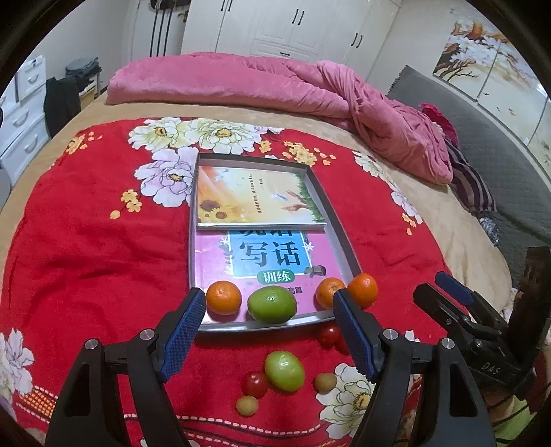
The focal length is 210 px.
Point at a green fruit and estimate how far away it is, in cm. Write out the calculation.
Location: (272, 304)
Endpoints: (247, 304), (296, 304)
Size in the image = 296 - 247 = 49 px
Physical size ≈ 5.2 cm
Distance = focal length × physical size / size in the image = 210 × 5.2 / 49 = 22.3 cm
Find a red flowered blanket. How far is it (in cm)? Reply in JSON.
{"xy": [96, 263], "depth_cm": 20.7}
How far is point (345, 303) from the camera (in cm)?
9.9
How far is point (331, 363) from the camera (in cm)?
22.6
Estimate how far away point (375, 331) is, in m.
0.076
